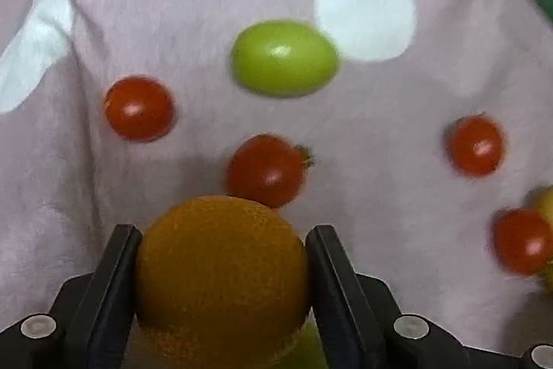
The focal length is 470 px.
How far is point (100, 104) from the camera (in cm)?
20.3
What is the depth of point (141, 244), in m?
0.104
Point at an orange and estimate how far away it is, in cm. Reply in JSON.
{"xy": [223, 299], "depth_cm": 9.1}
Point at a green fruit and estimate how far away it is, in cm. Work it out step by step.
Pixel: (275, 56)
Edges: (231, 58), (339, 58)
Size in pixels = 339 - 231 = 108 px
True size ≈ 5.1 cm
Depth = focal length × true size / size in pixels = 470 × 5.1 / 108 = 22.2 cm
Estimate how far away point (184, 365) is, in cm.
9.6
